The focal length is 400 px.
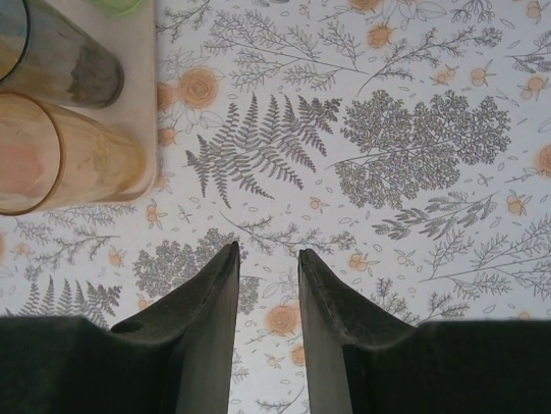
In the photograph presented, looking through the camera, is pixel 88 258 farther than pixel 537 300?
Yes

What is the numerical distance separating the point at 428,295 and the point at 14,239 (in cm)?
42.8

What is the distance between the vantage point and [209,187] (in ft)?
1.283

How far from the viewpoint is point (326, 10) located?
0.365 meters

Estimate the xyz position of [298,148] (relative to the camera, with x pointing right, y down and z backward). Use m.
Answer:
(0.022, -0.055, -0.376)

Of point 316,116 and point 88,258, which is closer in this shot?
point 316,116

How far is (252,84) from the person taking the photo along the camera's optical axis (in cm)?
37.9

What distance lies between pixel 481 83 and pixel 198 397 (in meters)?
0.367

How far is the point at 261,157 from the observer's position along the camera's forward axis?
15.02 inches

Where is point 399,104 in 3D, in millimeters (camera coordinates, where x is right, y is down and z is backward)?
(112, -92, -360)

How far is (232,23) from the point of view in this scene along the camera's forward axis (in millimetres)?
378

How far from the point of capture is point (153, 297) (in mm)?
407

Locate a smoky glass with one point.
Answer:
(16,37)

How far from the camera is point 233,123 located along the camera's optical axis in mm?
384

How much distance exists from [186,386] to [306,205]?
32.0 centimetres

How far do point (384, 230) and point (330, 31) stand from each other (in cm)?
19.0

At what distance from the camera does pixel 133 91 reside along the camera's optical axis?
39.3 cm

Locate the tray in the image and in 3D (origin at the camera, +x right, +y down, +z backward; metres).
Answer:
(149, 84), at (-0.124, -0.120, -0.390)
